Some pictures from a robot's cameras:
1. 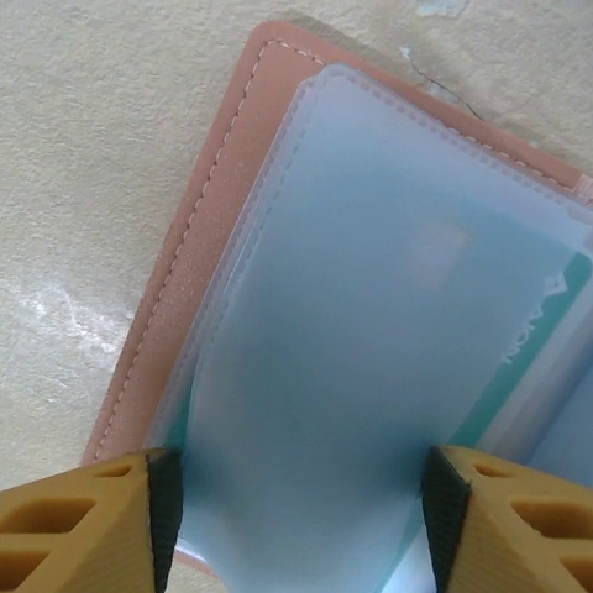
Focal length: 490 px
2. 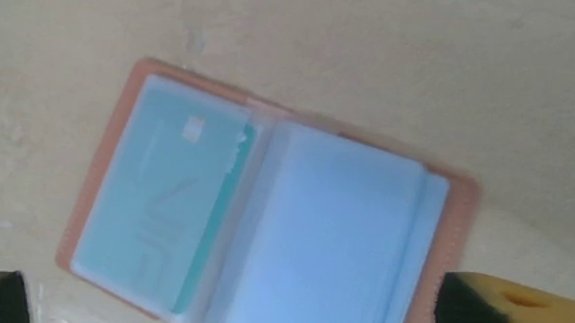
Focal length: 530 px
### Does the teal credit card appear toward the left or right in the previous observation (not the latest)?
right

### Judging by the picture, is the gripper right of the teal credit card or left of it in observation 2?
right

